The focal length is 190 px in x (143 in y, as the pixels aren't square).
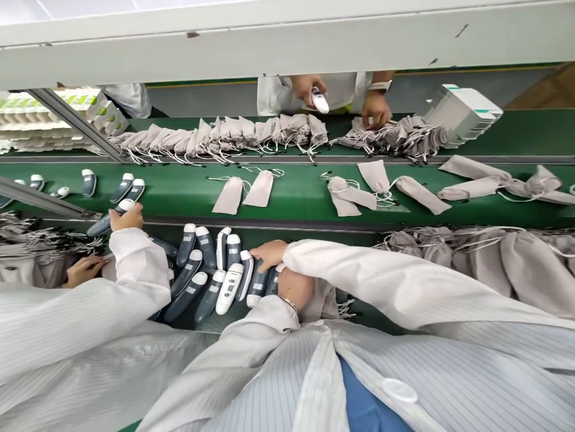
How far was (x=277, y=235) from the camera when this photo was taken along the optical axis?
654mm

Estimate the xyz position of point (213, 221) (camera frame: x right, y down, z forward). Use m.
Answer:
(-0.226, 0.022, 0.545)

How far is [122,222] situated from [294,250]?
0.406 metres

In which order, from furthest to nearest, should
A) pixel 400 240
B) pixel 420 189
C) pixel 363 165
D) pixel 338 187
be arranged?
pixel 363 165
pixel 420 189
pixel 338 187
pixel 400 240

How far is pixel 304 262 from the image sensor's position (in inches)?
13.67

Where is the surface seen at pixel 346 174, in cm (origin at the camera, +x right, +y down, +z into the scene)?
(20.1, -19.7, 72.4)

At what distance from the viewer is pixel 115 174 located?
65.8cm

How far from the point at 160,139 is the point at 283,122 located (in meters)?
0.508

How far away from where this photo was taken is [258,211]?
594 mm

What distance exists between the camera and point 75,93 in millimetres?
594

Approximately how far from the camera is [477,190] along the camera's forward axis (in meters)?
0.682

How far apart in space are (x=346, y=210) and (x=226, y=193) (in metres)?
0.377

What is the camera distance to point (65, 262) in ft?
1.411

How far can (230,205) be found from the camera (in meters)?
0.577

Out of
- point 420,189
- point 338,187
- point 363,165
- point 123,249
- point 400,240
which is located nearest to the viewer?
point 123,249

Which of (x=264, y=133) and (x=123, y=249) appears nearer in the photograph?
(x=123, y=249)

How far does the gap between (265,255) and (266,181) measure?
326 mm

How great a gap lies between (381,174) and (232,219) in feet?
1.714

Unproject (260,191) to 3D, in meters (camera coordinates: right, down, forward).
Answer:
(-0.090, -0.107, 0.610)

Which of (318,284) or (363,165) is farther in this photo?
(363,165)

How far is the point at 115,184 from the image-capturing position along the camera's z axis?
629 millimetres

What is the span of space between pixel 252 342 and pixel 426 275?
0.273m
